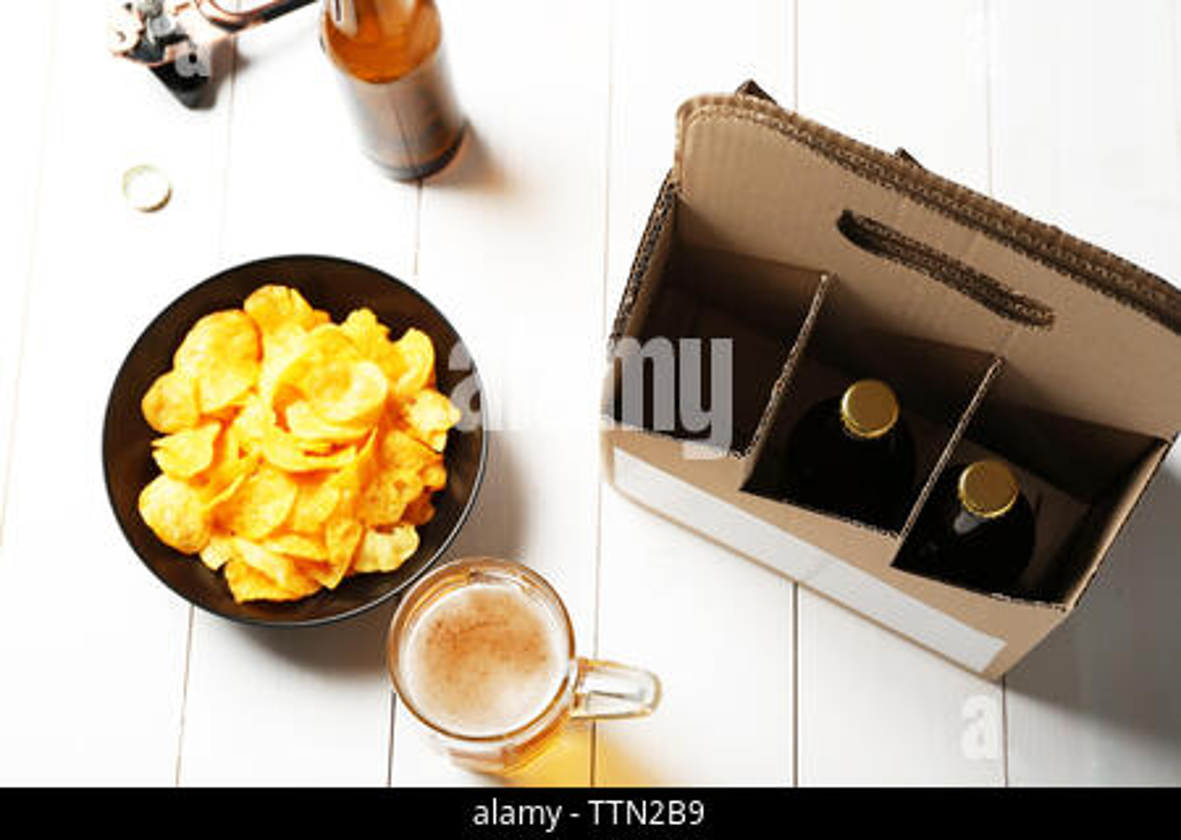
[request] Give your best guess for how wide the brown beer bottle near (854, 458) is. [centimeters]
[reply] 6.3 cm
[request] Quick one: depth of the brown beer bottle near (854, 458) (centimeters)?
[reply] 96.6 cm
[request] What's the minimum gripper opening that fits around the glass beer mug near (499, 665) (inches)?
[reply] 5.2 in
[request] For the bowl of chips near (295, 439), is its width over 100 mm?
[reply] Yes
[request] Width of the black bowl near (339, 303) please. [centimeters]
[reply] 20.1 cm
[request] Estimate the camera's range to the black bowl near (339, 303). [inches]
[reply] 41.8 in
